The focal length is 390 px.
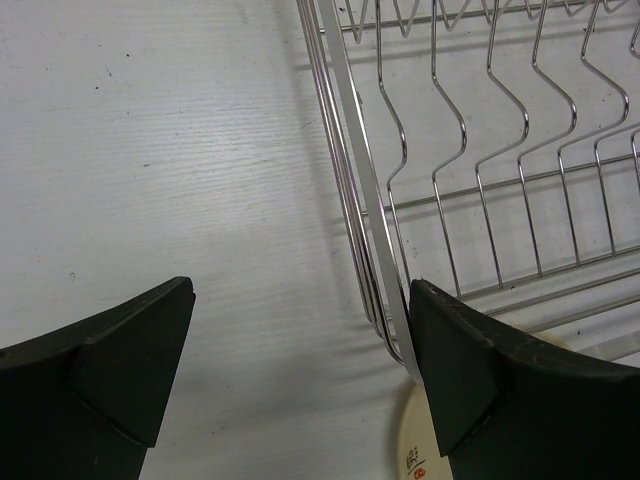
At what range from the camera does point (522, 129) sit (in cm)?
27.9

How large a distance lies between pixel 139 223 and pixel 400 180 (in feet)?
0.538

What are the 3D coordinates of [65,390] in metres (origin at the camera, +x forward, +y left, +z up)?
(0.075, 0.048, -0.028)

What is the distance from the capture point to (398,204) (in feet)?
0.846

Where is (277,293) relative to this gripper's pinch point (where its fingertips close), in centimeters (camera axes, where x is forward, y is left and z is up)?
(9.1, 1.6, -1.4)

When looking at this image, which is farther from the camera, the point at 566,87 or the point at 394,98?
the point at 566,87

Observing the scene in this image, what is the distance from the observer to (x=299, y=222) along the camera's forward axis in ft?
0.801

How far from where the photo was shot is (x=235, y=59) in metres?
0.240

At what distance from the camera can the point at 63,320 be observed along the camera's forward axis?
0.709 feet

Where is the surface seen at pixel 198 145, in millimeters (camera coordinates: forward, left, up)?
(234, 68, 59)

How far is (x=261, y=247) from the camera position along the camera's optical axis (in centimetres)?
23.9

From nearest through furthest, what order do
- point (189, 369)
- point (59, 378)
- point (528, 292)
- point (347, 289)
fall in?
point (59, 378) → point (189, 369) → point (347, 289) → point (528, 292)

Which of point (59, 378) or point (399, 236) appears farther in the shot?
point (399, 236)

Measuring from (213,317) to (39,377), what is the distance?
166 millimetres

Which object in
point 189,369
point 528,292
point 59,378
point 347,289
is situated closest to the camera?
point 59,378

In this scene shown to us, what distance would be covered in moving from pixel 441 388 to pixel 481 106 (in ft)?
0.741

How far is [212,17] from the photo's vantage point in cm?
23.8

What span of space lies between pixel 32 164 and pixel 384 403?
0.826ft

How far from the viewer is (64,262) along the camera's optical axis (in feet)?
0.713

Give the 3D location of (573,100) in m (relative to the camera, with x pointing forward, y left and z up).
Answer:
(0.288, -0.194, 0.106)

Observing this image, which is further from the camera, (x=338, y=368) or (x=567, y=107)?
(x=567, y=107)

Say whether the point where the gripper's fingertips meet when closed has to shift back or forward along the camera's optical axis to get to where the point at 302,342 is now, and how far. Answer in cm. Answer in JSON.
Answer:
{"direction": "forward", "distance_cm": 9.3}

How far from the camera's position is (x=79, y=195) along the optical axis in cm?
22.0

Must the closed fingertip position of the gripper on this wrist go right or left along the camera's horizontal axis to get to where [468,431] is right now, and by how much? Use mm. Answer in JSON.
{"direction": "right", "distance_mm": 43}

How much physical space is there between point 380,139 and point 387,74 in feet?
0.146

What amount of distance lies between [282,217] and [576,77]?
24.5 centimetres

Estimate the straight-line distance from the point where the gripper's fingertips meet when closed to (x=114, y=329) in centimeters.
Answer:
7.0
